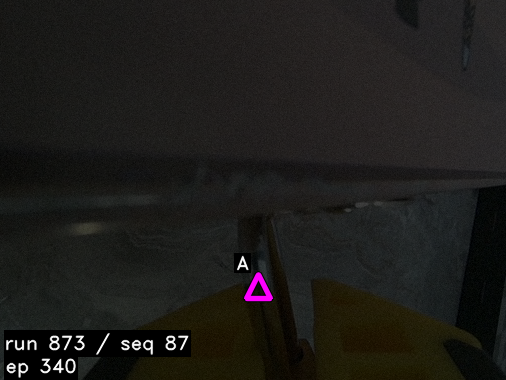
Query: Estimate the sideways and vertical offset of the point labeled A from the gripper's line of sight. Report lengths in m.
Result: left: 0.006 meters, then up: 0.024 meters
